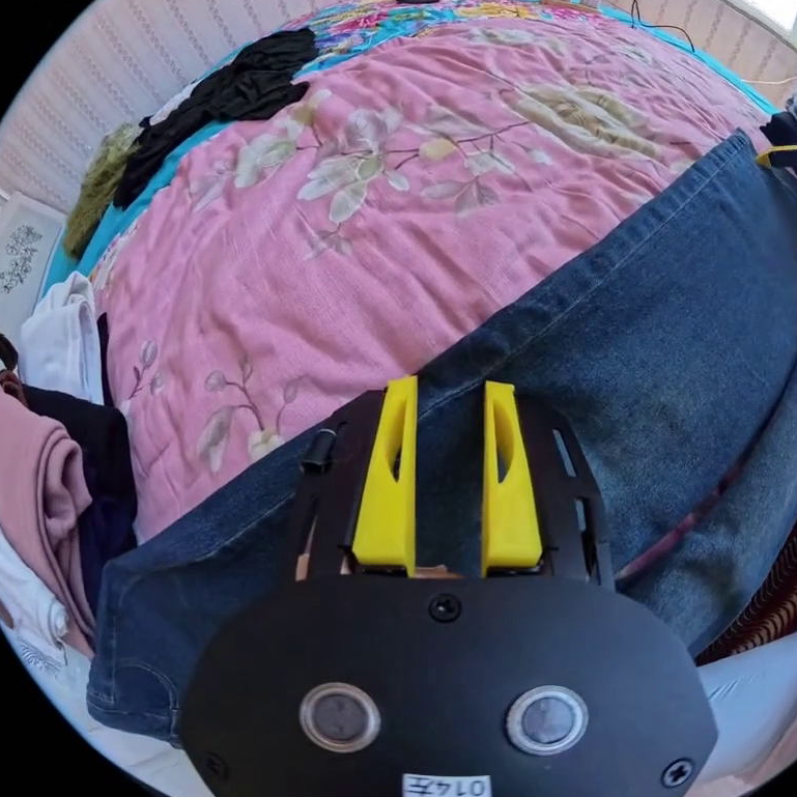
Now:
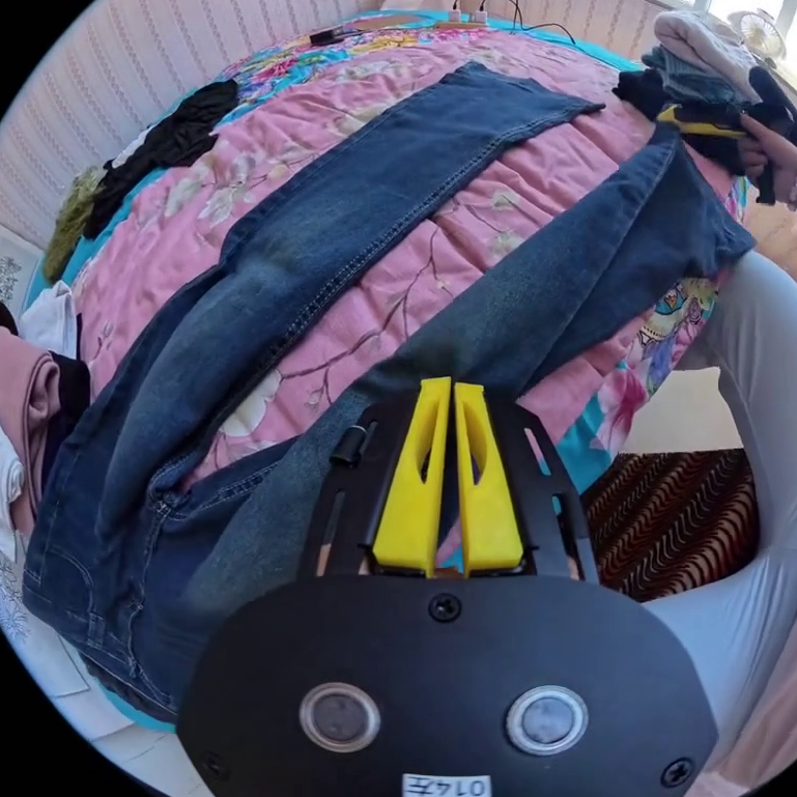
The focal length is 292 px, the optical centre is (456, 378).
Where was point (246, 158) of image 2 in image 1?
[368, 117]
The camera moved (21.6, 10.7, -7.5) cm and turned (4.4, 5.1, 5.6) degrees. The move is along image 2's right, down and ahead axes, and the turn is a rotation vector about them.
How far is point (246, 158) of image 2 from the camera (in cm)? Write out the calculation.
In image 1: (368, 117)
Lens distortion: too large to triangulate
Estimated depth ≈ 34.9 cm
